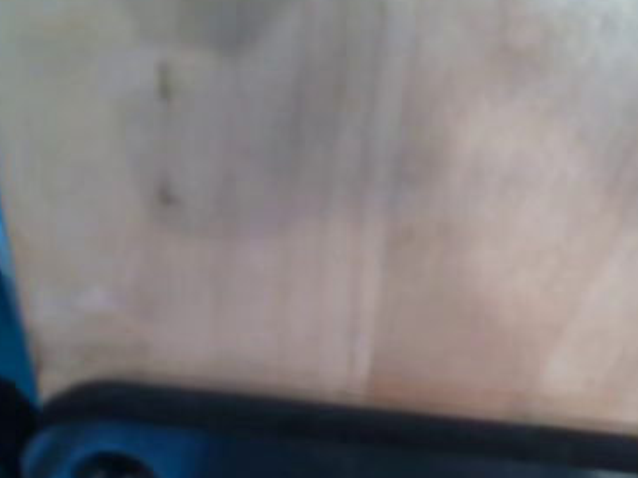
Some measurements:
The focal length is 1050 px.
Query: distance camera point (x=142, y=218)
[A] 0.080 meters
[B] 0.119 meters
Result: [B] 0.119 meters
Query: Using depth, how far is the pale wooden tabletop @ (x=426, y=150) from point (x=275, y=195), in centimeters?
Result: 1.8 centimeters.
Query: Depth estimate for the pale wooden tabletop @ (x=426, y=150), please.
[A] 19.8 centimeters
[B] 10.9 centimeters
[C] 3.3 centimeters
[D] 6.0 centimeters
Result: [B] 10.9 centimeters
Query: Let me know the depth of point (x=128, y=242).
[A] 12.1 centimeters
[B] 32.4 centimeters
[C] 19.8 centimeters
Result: [A] 12.1 centimeters
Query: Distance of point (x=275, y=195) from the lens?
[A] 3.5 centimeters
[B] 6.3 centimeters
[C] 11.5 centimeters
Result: [C] 11.5 centimeters
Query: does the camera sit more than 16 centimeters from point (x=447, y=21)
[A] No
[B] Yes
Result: [A] No
